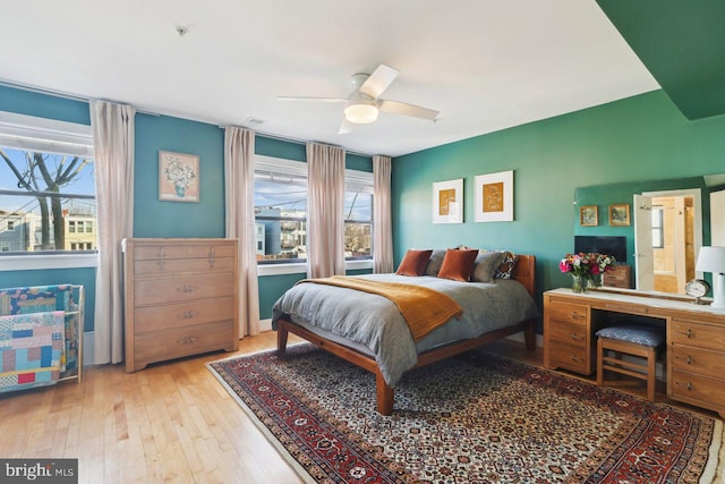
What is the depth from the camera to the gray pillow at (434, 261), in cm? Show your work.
Edges: (440, 249), (430, 276)
Physical span parallel to the image plane ≈ 35.4 cm
Apparent span = √((440 - 430)² + (276 - 249)²) = 29 px
Focal length ≈ 340 px
Distance from the camera = focal length · physical span / apparent span = 340 · 35.4 / 29 = 415.0 cm
